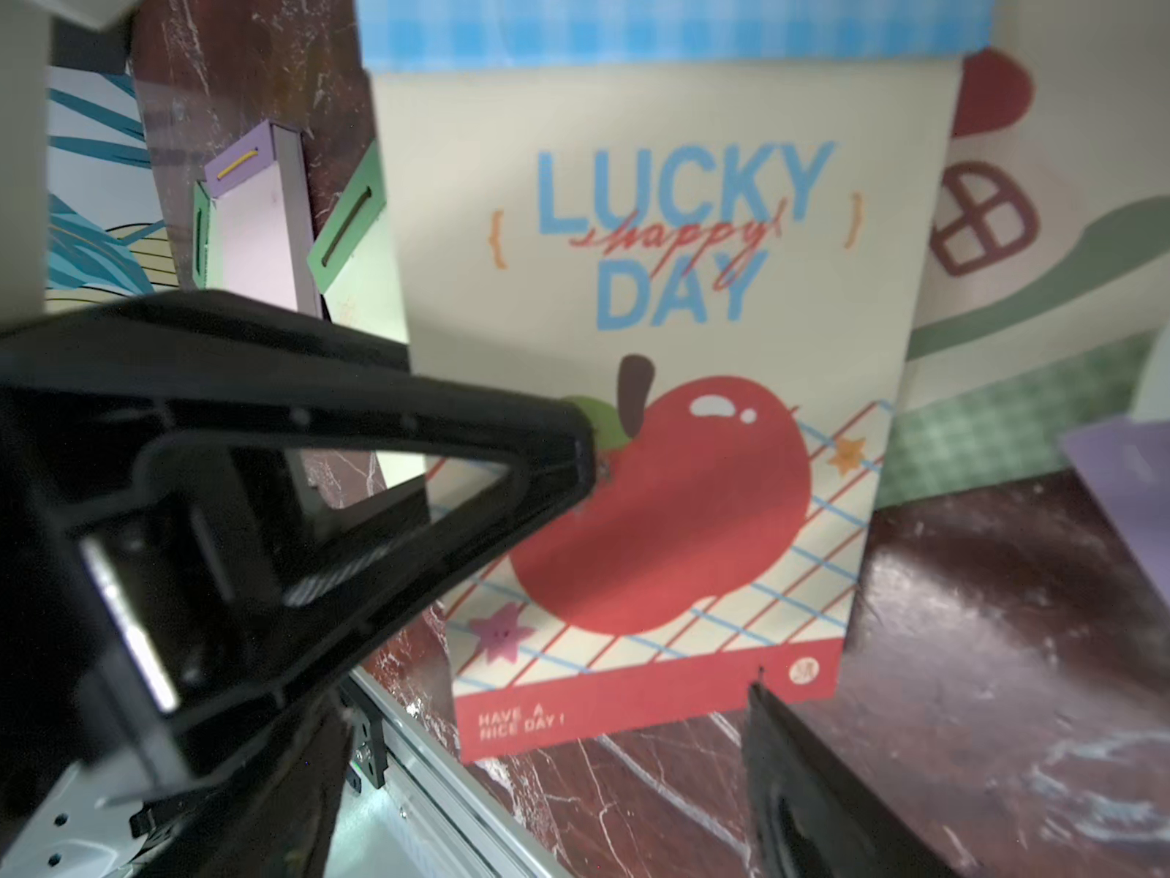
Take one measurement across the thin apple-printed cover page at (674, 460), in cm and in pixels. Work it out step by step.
Actual size: about 14.5 cm
Opposite edges: (665, 65), (681, 718)
Apparent size = sqrt((681 - 665)^2 + (718 - 65)^2) = 653 px
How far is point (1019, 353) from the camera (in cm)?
10.9
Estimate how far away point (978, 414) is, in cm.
11.6
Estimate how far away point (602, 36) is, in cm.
7.6
